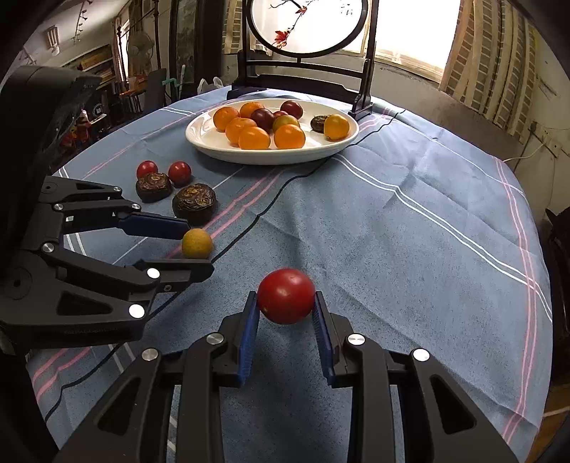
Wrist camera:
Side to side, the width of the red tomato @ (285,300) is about 3.0 centimetres.
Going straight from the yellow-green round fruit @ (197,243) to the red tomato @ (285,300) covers 8.7 centimetres.
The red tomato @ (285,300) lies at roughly 10.6 centimetres from the camera.
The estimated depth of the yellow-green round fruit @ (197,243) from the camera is 15.5 centimetres.
